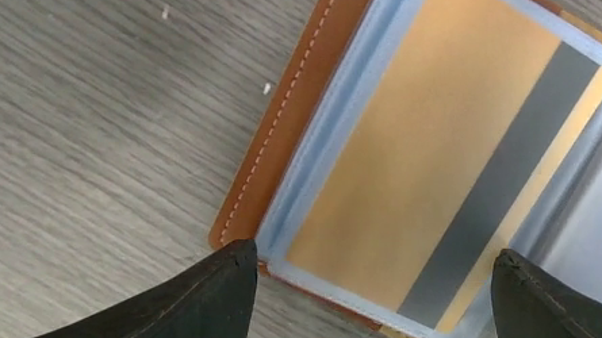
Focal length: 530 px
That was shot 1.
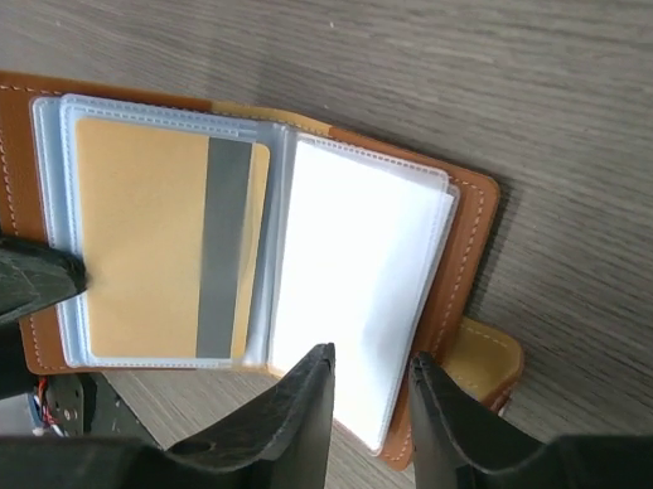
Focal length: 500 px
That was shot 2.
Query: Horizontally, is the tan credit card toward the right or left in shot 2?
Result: left
